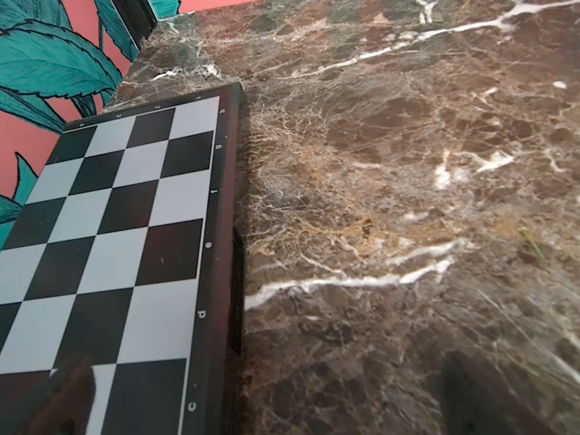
(1) How far back from the lens is point (420, 73) in metres?
Solution: 0.250 m.
(2) Is point (387, 62) farther from the camera than point (273, 241)?
Solution: Yes.
(3) Which sits in front relative to the camera, point (227, 413) or point (121, 159)?
Solution: Point (227, 413).
(4) Tell me how far it is between point (88, 369) and point (273, 241). Answer in metres.
Solution: 0.116 m.
